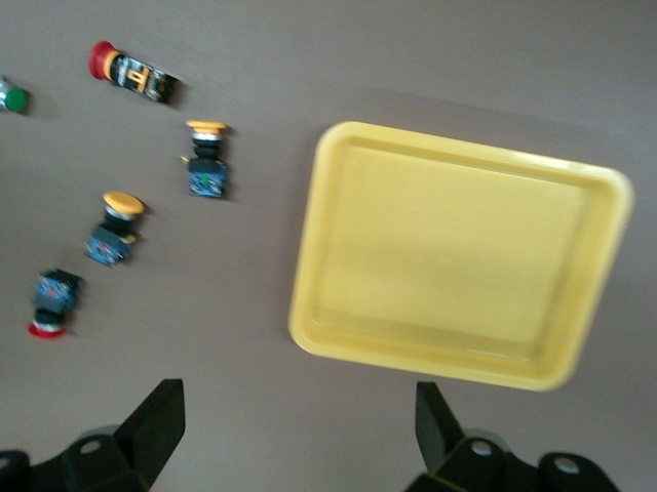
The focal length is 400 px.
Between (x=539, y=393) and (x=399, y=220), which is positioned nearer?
(x=399, y=220)

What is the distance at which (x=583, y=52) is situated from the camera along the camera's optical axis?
405 mm

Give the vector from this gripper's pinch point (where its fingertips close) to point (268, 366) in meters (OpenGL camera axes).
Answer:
(-0.069, -0.091, -0.340)

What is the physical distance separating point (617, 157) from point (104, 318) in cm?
62.9

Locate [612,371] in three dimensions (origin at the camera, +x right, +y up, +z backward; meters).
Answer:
(0.351, -0.155, -0.491)

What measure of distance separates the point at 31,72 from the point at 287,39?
0.920ft

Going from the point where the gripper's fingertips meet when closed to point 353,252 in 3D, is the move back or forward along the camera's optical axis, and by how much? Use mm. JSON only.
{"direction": "forward", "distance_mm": 299}

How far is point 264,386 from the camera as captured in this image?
51.1 cm

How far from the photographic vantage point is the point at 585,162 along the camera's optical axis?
1.415 feet

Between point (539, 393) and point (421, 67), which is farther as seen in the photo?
point (539, 393)

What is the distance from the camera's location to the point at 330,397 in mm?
511

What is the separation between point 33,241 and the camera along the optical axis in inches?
18.60

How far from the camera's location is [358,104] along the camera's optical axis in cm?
42.4

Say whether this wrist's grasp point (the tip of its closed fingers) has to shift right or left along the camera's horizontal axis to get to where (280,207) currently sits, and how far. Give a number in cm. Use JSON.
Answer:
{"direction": "left", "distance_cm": 4.7}

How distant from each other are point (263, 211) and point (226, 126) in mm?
101

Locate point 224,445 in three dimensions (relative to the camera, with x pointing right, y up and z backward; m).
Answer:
(-0.145, -0.268, -0.534)

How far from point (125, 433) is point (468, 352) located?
44.7 cm

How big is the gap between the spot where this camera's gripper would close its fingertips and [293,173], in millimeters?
316

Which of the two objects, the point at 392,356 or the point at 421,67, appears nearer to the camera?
the point at 421,67

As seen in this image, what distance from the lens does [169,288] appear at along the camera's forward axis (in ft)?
1.582

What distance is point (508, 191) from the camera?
0.440 m

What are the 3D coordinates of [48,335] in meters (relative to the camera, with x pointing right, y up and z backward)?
(-0.337, -0.105, -0.470)

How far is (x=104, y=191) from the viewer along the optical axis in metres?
0.455

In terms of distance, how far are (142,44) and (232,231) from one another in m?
0.218
